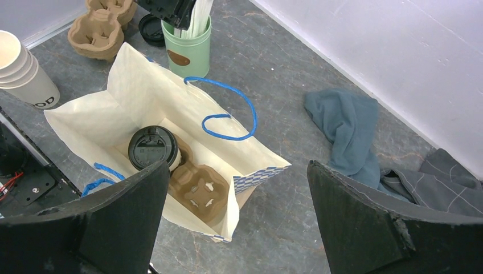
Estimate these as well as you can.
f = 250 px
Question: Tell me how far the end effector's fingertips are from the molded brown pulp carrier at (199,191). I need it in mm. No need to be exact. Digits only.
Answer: 420

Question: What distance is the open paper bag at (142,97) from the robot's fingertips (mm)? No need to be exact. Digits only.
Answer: 314

